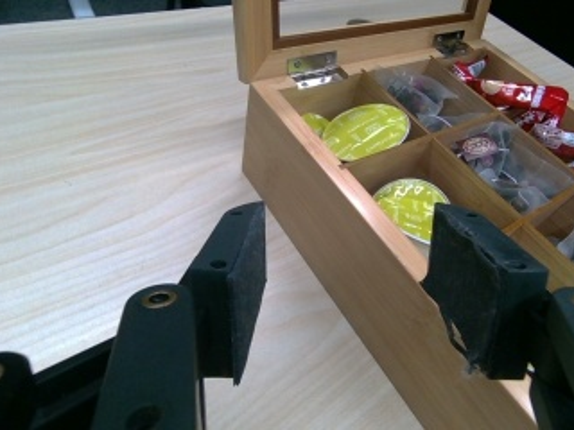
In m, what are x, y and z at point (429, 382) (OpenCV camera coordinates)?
(0.066, 0.078, 0.176)

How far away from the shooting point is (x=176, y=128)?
0.305 m

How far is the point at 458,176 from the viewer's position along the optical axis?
0.712ft

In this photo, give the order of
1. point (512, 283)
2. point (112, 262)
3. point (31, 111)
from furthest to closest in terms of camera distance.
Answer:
point (31, 111)
point (112, 262)
point (512, 283)

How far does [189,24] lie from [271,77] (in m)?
0.221

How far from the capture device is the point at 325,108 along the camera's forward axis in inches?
10.28

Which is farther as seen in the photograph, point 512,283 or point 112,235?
point 112,235

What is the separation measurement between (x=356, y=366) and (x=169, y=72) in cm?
28.7

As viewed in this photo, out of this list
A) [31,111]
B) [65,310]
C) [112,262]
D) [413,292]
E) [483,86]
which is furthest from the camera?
[31,111]

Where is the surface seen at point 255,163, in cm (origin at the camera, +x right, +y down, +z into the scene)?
(-2.0, -3.4, 26.4)

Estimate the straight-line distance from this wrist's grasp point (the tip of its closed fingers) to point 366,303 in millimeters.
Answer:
98

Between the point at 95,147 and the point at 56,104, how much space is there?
0.186ft

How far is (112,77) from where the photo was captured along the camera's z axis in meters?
0.332

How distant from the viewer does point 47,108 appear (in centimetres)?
29.8

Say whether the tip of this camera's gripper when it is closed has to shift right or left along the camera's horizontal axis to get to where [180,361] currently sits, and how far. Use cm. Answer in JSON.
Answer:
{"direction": "left", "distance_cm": 3.3}

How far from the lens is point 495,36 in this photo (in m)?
0.512

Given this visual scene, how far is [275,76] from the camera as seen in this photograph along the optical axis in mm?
238

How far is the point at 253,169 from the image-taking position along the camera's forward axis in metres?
0.268

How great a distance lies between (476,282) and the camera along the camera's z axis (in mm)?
79

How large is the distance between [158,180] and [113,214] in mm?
38

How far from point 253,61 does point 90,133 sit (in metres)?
0.139

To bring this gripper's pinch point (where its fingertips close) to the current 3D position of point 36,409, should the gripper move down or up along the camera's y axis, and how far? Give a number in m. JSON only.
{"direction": "down", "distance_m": 0.021}

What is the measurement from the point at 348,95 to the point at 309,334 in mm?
159

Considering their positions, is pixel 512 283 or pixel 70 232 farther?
pixel 70 232

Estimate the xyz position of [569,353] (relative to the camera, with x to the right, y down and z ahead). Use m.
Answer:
(0.044, 0.022, 0.058)

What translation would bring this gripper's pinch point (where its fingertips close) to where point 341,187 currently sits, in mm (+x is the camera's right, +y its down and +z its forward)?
(9, -21, 76)

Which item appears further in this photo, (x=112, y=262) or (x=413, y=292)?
(x=112, y=262)
